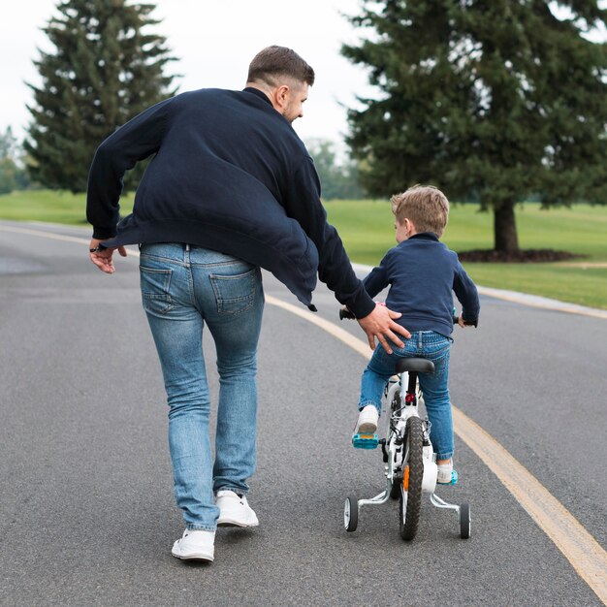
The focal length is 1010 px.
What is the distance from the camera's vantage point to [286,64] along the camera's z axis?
4094 mm

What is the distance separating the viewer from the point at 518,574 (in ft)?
13.0

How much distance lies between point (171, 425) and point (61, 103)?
191 ft

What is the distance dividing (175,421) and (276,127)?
126 centimetres

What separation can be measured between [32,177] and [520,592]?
2331 inches

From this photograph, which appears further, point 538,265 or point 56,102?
point 56,102

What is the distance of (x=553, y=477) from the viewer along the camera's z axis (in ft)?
17.7

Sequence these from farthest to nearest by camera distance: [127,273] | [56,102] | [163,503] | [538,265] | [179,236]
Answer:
[56,102]
[538,265]
[127,273]
[163,503]
[179,236]

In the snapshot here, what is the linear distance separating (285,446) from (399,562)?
6.52 feet

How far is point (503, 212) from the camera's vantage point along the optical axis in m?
31.7

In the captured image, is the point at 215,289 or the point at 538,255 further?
the point at 538,255

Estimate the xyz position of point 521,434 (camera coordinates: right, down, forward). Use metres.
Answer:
(1.38, 0.83, 6.40)

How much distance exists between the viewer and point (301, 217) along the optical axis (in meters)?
4.12

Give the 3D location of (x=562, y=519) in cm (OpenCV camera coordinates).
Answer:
(120, 100, 468)

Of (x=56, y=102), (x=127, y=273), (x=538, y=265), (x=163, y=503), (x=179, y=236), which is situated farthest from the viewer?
(x=56, y=102)

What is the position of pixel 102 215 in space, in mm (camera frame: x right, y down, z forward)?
(-859, -375, 4312)

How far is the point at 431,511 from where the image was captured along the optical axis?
192 inches

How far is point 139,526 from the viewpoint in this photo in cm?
452

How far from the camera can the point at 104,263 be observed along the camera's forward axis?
15.1 ft

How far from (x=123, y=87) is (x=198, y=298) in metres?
58.2

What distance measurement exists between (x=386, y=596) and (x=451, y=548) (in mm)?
660

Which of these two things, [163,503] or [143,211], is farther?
[163,503]

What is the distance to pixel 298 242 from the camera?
4.05 meters
